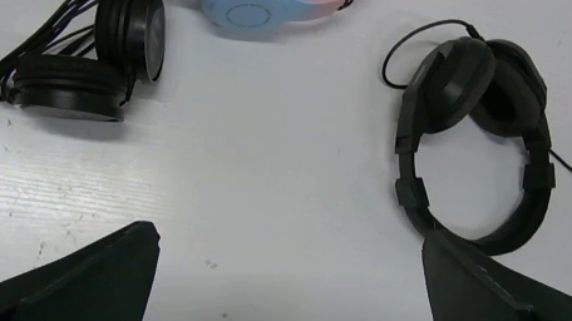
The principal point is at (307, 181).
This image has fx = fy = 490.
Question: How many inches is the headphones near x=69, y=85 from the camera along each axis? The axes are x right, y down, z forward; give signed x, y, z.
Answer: (-5.6, -2.3, 11.6)

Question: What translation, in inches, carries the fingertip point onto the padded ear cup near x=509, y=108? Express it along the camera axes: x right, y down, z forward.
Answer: (7.4, -3.2, 11.5)

